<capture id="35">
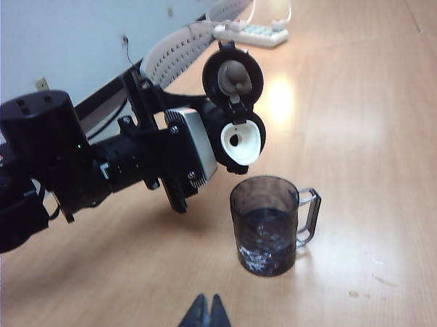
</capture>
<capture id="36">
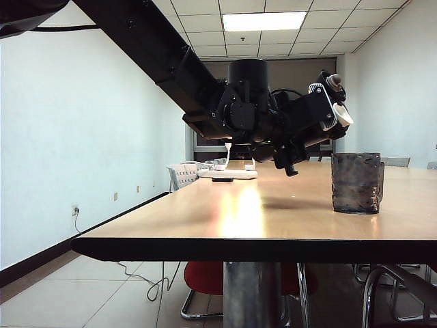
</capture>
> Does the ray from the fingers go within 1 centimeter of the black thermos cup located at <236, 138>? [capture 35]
no
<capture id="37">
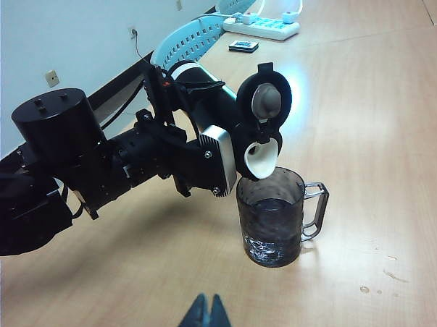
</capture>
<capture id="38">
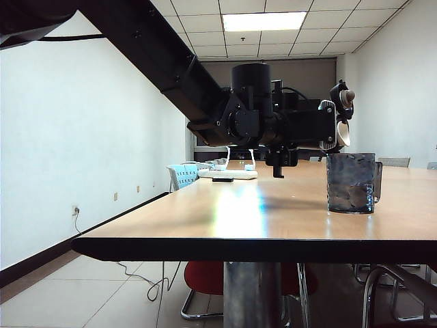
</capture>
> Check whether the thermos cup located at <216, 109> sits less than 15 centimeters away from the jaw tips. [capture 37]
no
